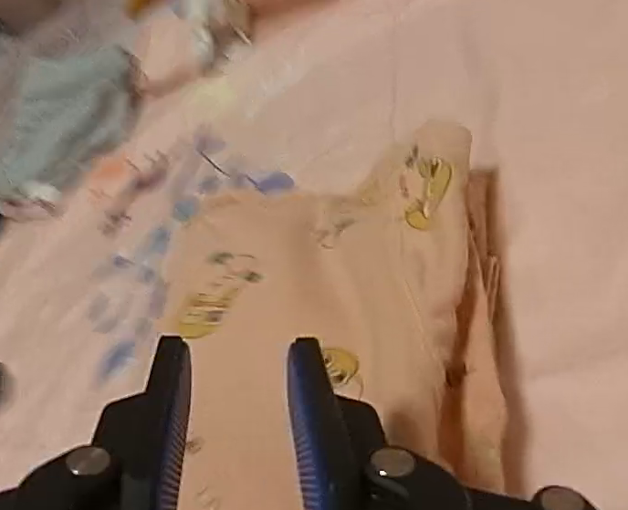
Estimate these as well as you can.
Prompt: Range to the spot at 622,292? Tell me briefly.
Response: Close to 18.3 cm.

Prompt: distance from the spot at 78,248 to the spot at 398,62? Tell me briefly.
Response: Just about 35.7 cm.

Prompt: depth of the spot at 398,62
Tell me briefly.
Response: Around 38.9 cm.

